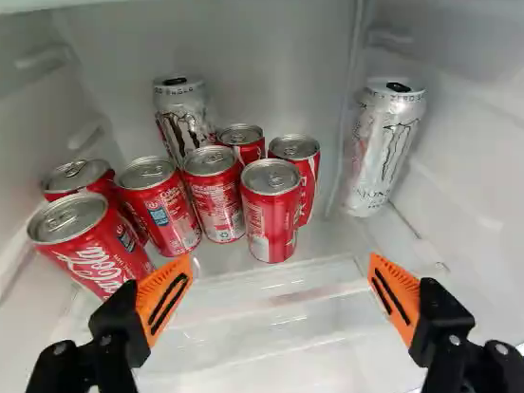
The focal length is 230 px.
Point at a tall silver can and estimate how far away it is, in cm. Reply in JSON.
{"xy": [182, 120], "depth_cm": 24.2}
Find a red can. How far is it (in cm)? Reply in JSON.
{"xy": [271, 215], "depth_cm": 19.9}
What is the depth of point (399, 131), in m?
0.216
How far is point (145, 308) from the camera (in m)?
0.121
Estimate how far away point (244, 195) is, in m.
0.202
